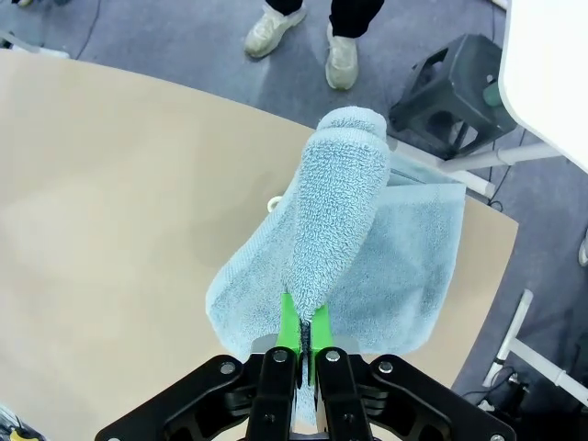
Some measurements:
Of pixel (261, 31) and the held towel at (332, 221), the one with the larger depth is pixel (261, 31).
Pixel (412, 246) is at a depth of 32.7 cm.
The photo places pixel (77, 76) at a depth of 33.0 cm.
Taking depth into account, the held towel at (332, 221) and pixel (77, 76) are 40.0 cm apart.
The range from the camera to pixel (159, 141) is 34.0 cm.
Looking through the camera, pixel (445, 361) is about 36.5 cm away.
Between pixel (184, 227) and pixel (572, 174), the one lying at greater depth is pixel (572, 174).
